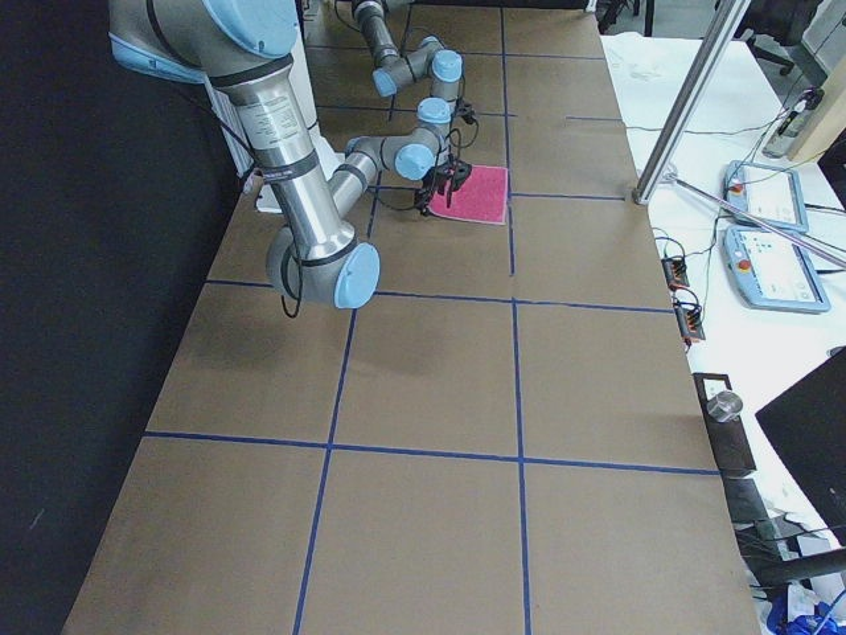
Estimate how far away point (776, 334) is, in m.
1.30
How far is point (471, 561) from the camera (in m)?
0.90
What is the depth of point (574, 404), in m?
1.08
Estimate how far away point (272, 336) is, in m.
1.17
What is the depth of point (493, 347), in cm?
116.1
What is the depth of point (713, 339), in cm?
129.2
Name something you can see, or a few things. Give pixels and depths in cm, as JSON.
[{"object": "aluminium frame post", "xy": [726, 20], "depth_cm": 101.7}, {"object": "black office chair", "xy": [785, 21], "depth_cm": 298.1}, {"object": "small metal cylinder weight", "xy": [727, 405], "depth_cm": 108.8}, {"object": "black metal plate", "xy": [730, 442], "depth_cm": 106.4}]
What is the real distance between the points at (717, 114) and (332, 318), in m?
1.70
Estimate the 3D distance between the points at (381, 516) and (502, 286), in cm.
63.4
